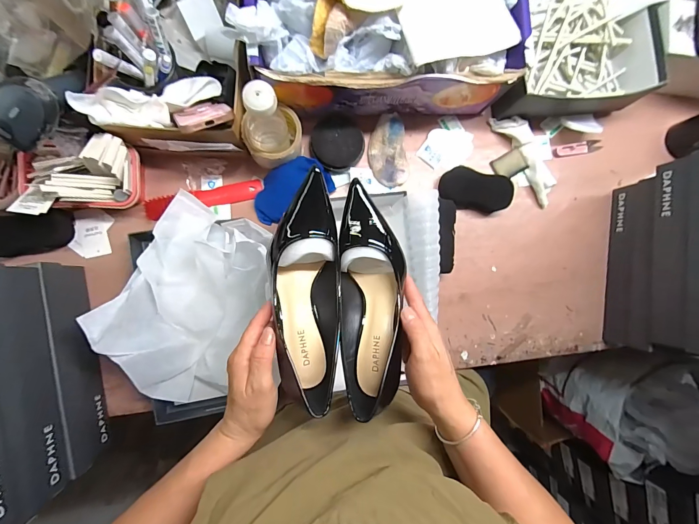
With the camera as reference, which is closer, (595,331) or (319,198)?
(319,198)

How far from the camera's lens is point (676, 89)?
0.67 metres

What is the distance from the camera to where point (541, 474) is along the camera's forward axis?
3.745 ft

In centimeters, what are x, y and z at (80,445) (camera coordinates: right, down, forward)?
(-38.1, 26.0, 47.7)

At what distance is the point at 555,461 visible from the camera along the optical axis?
3.547 feet

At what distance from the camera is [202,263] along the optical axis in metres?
0.51

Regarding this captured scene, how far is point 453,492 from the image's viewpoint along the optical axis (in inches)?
10.52

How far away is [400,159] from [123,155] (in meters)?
0.43

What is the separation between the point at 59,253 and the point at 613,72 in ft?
3.35

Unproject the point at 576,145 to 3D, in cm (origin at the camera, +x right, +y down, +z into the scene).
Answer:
(43.6, -22.4, 64.6)

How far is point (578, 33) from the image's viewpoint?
596 mm

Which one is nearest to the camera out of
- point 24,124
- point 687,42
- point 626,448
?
point 24,124

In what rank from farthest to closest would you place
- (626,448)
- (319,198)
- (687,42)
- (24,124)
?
(626,448) → (687,42) → (24,124) → (319,198)

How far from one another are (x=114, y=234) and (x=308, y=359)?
0.43 metres

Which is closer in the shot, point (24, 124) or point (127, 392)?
point (24, 124)

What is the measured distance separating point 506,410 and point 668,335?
685mm

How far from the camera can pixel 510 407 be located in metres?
1.08

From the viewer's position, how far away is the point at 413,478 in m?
0.27

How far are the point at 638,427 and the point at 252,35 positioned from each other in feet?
3.37

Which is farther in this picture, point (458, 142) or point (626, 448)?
point (626, 448)

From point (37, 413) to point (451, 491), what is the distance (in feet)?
1.62

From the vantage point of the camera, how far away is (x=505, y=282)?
0.63m

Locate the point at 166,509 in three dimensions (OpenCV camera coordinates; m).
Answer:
(-0.167, 0.227, 0.308)
